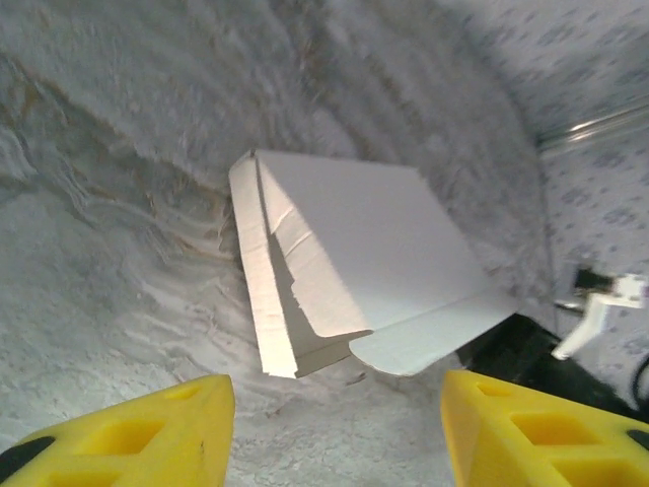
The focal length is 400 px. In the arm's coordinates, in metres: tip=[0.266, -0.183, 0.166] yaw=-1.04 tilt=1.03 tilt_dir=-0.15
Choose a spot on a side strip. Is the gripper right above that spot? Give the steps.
Side strip: at (259, 293)
Where the gripper would land: (115, 375)
Gap right in the image ≈ 0.070 m
Gap up in the image ≈ 0.046 m
Image right, in the arm's axes = (cos(yaw), sin(yaw)) = (cos(-1.04), sin(-1.04)) = (0.506, -0.862)
Image up, in the arm's axes = (-sin(yaw), cos(yaw)) = (0.862, 0.506)
Move = gap right × image right + gap up × image up = 0.070 × (0.506, -0.862) + 0.046 × (0.862, 0.506) = (0.075, -0.037) m
Goal = tip + move = (0.266, -0.183) + (0.075, -0.037) = (0.341, -0.220) m
Distance to move = √(0.075² + (-0.037)²) = 0.084 m
Lined up (within 0.02 m)? 0.084 ≥ 0.02, so no
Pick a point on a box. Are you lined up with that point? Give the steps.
Box: at (355, 244)
Where the gripper would land: (115, 375)
Gap right in the image ≈ 0.099 m
Gap up in the image ≈ 0.073 m
Image right, in the arm's axes = (cos(yaw), sin(yaw)) = (cos(-1.04), sin(-1.04)) = (0.506, -0.862)
Image up, in the arm's axes = (-sin(yaw), cos(yaw)) = (0.862, 0.506)
Move = gap right × image right + gap up × image up = 0.099 × (0.506, -0.862) + 0.073 × (0.862, 0.506) = (0.113, -0.048) m
Goal = tip + move = (0.266, -0.183) + (0.113, -0.048) = (0.379, -0.231) m
Distance to move = √(0.113² + (-0.048)²) = 0.123 m
Lined up (within 0.02 m)? 0.123 ≥ 0.02, so no
